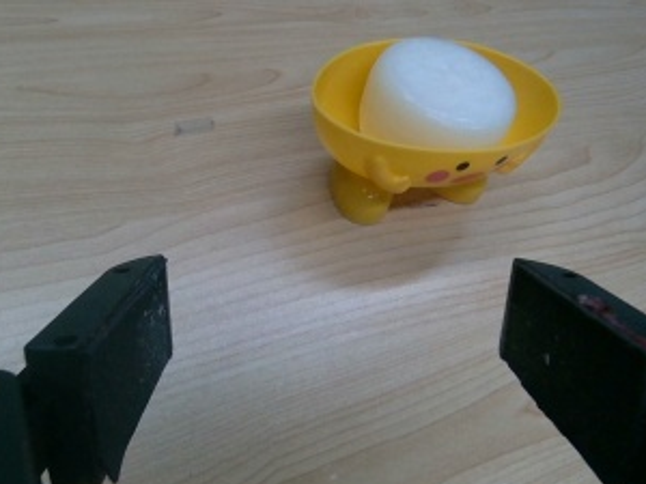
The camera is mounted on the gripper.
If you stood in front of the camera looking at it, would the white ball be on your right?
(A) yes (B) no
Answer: B
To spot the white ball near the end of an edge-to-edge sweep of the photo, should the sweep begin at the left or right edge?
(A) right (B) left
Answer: B
